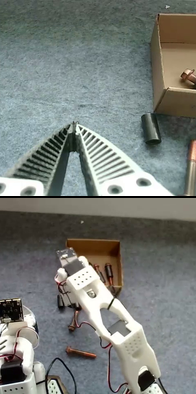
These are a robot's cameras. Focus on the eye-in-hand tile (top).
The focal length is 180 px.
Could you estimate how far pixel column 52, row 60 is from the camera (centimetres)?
31.0

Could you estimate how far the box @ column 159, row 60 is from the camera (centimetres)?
24.0

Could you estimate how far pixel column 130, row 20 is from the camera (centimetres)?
37.0

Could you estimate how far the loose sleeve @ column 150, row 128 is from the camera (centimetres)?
21.8

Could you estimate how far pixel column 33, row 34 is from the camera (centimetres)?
35.5

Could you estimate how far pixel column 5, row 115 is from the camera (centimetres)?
24.9

